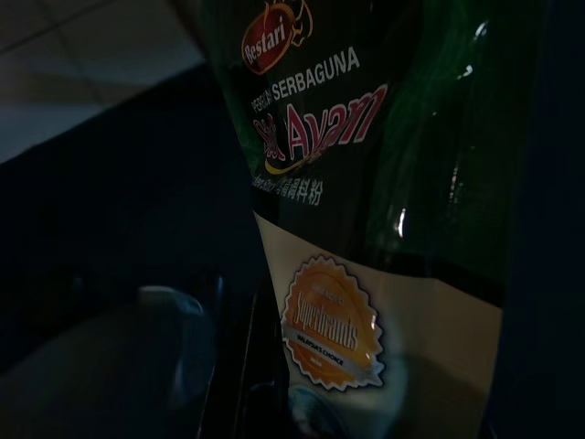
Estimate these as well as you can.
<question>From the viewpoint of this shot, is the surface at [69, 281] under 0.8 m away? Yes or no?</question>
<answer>yes</answer>
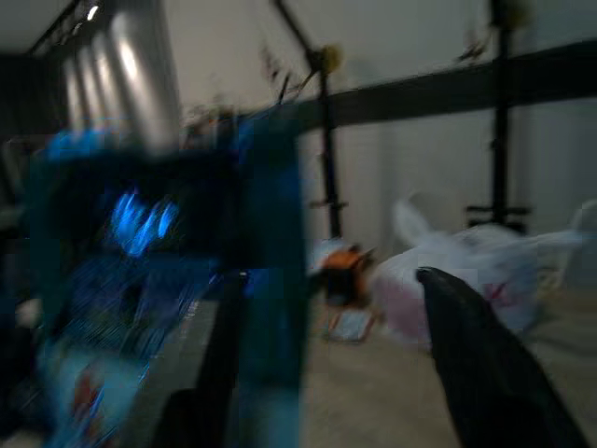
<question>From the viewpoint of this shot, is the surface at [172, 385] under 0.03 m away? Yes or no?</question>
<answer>no</answer>
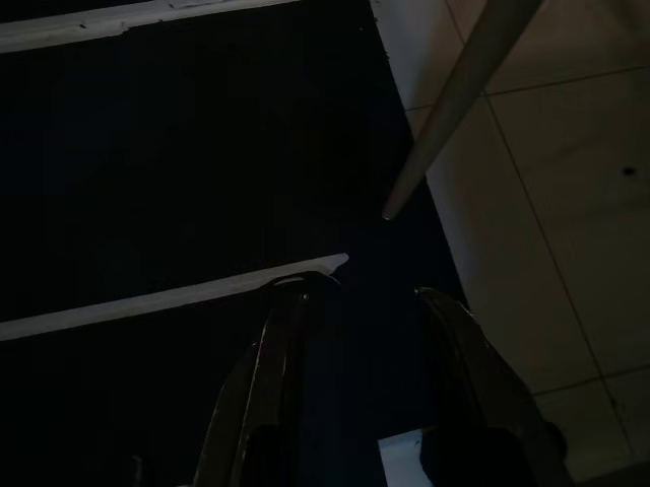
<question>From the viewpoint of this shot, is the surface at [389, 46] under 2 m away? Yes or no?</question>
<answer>yes</answer>
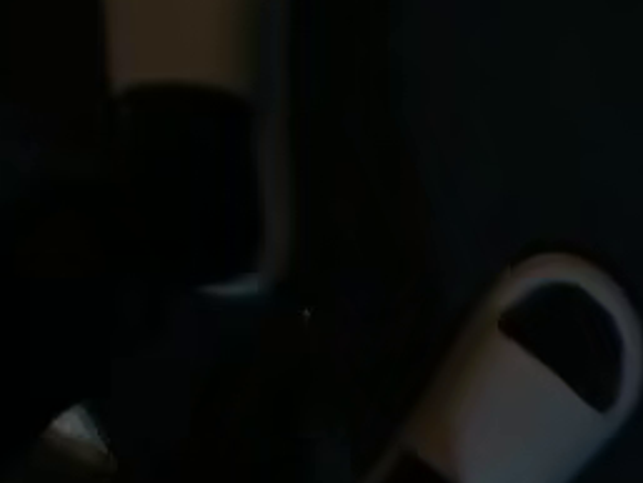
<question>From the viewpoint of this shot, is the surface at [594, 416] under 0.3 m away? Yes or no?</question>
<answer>no</answer>
